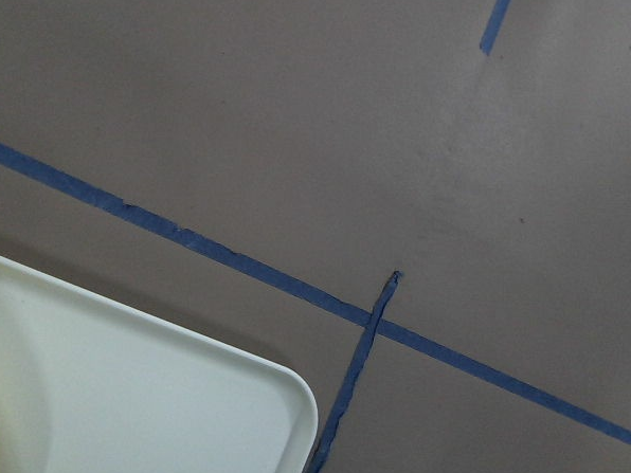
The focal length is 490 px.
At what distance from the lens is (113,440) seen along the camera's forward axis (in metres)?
0.259

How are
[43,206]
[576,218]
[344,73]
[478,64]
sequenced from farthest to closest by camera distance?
[576,218] > [478,64] > [344,73] > [43,206]

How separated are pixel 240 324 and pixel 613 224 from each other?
0.973ft

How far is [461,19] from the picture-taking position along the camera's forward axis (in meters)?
0.344

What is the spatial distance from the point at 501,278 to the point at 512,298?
1.7cm

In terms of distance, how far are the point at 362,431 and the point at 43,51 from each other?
0.284m

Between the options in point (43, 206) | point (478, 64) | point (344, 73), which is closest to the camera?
point (43, 206)

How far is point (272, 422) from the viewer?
0.940 feet

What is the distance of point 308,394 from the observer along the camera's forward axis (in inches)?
11.26

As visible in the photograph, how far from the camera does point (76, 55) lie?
263mm

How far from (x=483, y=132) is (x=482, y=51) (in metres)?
0.058

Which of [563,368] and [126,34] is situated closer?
[126,34]

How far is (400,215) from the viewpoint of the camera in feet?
1.058

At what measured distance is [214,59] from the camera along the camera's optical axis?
0.942 ft

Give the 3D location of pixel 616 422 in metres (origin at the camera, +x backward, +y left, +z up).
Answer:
(-0.376, -0.231, -0.143)

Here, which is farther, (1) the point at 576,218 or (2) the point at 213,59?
(1) the point at 576,218

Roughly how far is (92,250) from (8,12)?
13.0 centimetres

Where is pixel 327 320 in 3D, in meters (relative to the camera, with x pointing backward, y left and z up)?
(-0.303, -0.007, -0.052)

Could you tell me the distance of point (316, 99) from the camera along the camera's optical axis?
0.307 metres

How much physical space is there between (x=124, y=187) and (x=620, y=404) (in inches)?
15.34

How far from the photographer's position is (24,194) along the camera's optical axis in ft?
0.828

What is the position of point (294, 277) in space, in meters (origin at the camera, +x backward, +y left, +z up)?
(-0.297, 0.013, -0.025)

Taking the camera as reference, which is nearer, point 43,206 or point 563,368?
point 43,206
